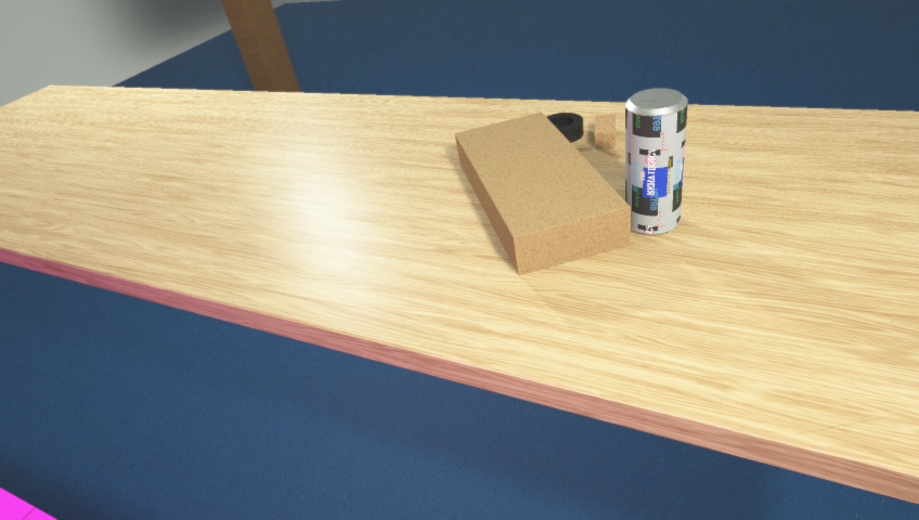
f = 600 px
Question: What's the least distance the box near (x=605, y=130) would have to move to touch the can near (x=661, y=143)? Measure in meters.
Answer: 0.145

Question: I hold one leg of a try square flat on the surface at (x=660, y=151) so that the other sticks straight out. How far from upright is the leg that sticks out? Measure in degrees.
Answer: 90

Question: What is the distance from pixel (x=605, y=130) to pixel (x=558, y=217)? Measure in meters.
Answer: 0.232

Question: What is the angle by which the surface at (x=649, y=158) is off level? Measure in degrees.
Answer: 90

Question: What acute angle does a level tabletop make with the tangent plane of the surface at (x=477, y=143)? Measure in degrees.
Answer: 0

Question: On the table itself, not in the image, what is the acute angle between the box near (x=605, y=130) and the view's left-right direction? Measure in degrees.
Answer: 78

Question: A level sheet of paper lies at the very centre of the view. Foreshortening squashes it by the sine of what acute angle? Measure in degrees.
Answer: 36

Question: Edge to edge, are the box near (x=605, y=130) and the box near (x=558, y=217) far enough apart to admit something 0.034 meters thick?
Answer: Yes.

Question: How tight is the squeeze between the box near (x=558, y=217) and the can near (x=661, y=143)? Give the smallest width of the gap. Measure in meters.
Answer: 0.010

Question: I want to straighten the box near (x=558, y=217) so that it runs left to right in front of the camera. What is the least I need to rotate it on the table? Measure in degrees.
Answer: 77

